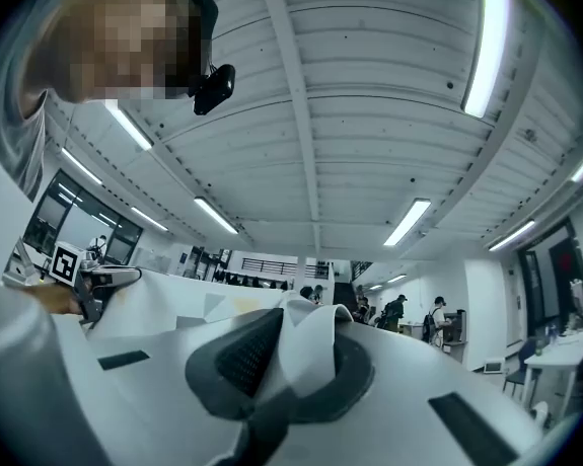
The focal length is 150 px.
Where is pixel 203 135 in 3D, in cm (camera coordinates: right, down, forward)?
(-103.5, -118.3, 151.4)

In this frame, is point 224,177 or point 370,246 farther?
point 370,246

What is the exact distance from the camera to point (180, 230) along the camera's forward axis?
4.21m

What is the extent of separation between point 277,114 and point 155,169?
233.0 cm

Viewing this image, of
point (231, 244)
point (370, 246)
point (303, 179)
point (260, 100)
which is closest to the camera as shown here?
point (260, 100)

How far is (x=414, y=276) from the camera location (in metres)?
4.11

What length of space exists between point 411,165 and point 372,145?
0.57 m

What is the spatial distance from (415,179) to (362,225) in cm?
119.2

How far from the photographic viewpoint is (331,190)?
2148 mm

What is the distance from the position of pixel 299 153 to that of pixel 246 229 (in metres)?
2.50

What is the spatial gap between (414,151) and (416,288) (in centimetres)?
438.5

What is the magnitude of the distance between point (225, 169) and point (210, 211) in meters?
0.81

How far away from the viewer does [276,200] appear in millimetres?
2539

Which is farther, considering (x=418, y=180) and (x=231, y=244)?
(x=231, y=244)

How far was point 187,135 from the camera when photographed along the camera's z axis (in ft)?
4.91

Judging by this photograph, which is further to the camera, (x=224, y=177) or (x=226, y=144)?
(x=224, y=177)

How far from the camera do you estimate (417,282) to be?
389.8 cm

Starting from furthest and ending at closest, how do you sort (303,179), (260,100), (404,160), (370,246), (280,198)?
(370,246)
(280,198)
(303,179)
(404,160)
(260,100)

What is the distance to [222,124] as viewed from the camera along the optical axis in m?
1.39

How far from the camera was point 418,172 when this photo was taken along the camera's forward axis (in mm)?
1550

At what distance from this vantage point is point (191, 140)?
5.154ft

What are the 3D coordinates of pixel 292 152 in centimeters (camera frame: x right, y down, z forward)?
(1.8, -93.4, 168.2)

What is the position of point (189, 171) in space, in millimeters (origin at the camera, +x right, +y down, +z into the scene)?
(-1605, -989, 2075)
